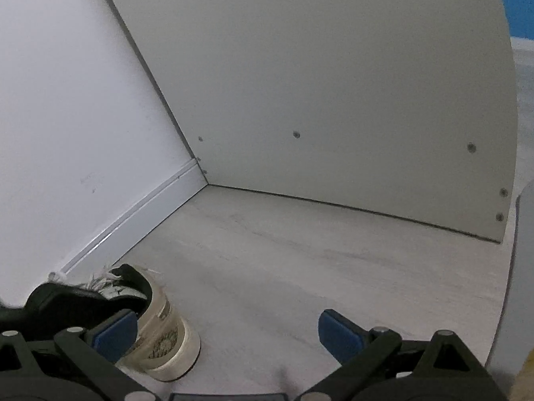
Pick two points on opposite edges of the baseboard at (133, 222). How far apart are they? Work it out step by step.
Real size ≈ 6.0 cm
Endpoints: (125, 212), (144, 236)
Size in the image = √((144 − 125)² + (236 − 212)²) = 31 px
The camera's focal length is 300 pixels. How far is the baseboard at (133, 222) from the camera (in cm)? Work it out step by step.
Distance = focal length × real size / size in the image = 300 × 6.0 / 31 = 58.1 cm
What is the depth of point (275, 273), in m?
0.35
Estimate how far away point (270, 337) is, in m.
0.28
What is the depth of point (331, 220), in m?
0.38
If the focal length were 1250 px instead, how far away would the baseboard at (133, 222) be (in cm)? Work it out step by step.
Distance = focal length × real size / size in the image = 1250 × 6.0 / 31 = 241.9 cm
